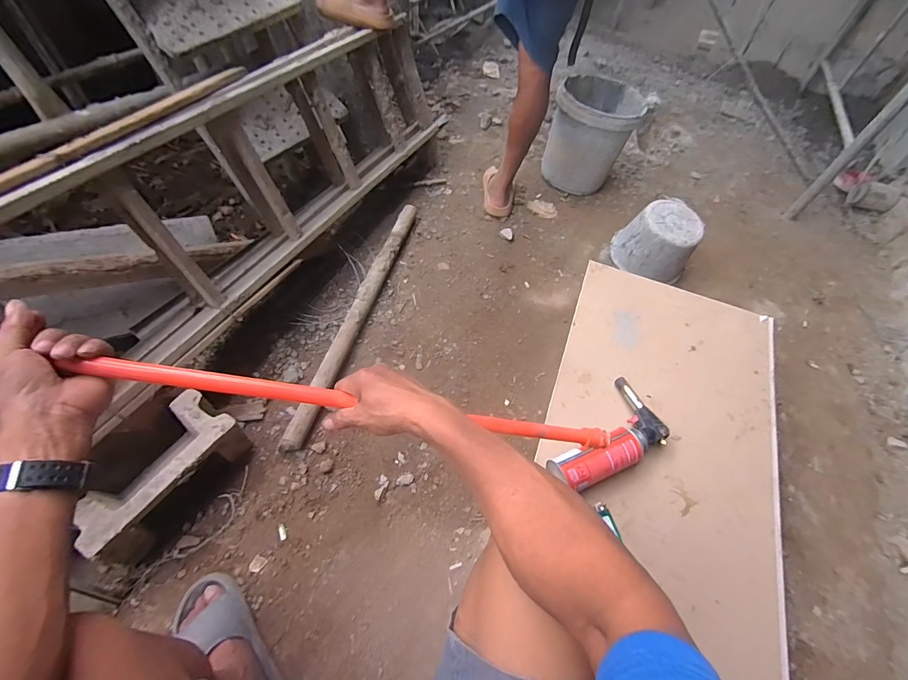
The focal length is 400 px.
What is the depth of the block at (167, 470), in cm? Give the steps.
Endpoints: (226, 413), (83, 556)
Physical size ≈ 41.3 cm
Apparent size = sqrt((226 - 83)^2 + (556 - 413)^2) = 202 px
Depth = focal length * physical size / apparent size = 400 * 41.3 / 202 = 81.8 cm
